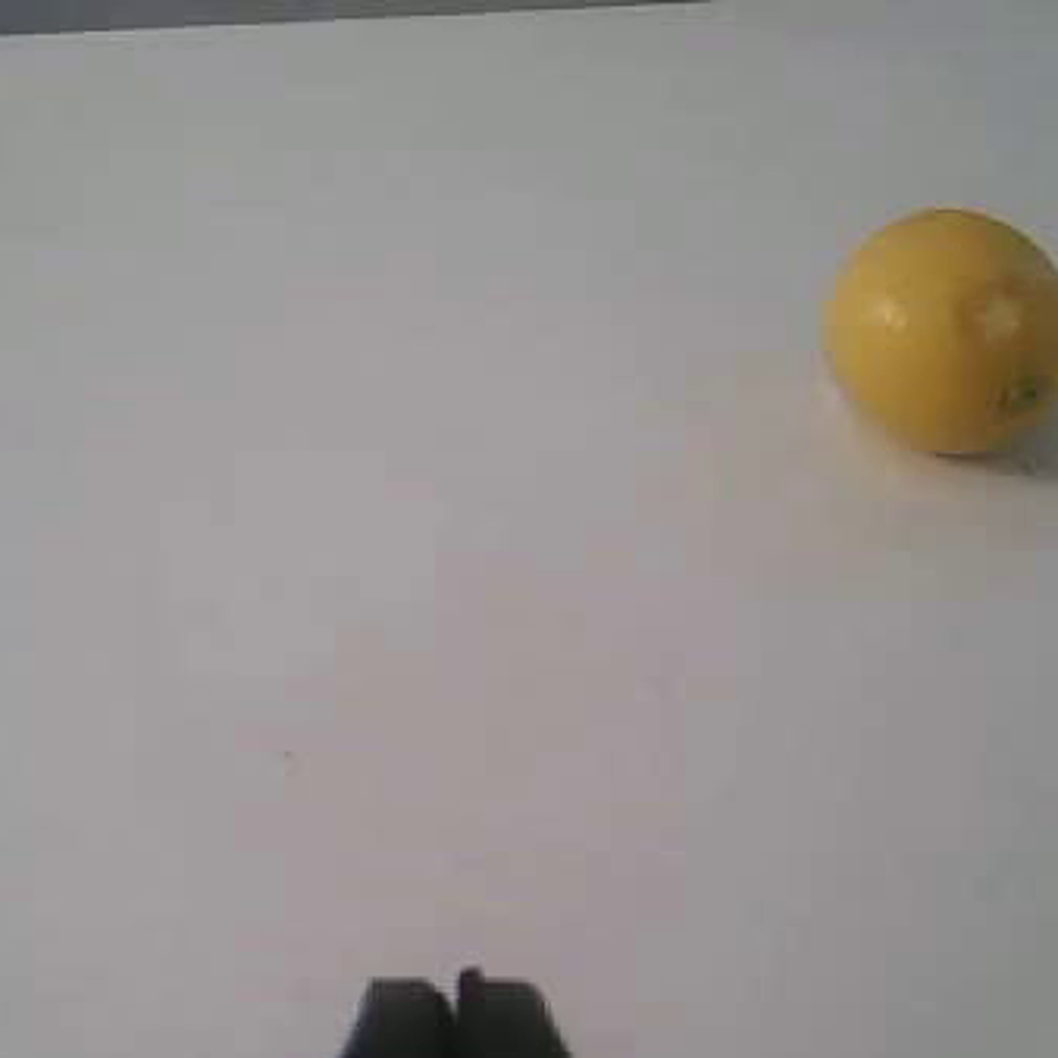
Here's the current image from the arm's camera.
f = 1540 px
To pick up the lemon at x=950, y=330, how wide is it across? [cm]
Somewhere near 6.4 cm.
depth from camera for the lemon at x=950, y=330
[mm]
About 373 mm from the camera.
